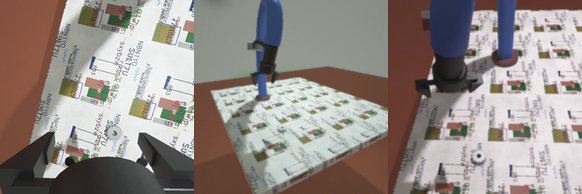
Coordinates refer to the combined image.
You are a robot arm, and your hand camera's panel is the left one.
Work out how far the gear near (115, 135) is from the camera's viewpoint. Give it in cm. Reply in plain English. The range from the camera to the gear near (115, 135) is 29.5 centimetres.
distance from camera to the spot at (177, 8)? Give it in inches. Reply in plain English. The spot at (177, 8) appears at a camera distance of 11.6 inches.
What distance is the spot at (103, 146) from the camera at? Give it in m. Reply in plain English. Relative to the camera, the spot at (103, 146) sits at a depth of 0.306 metres.
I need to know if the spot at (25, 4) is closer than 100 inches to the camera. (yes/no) Yes.
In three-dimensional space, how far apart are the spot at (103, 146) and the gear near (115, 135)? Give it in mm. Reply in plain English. Going straight from the spot at (103, 146) to the gear near (115, 135) covers 40 millimetres.
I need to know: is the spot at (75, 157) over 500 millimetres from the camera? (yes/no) No.
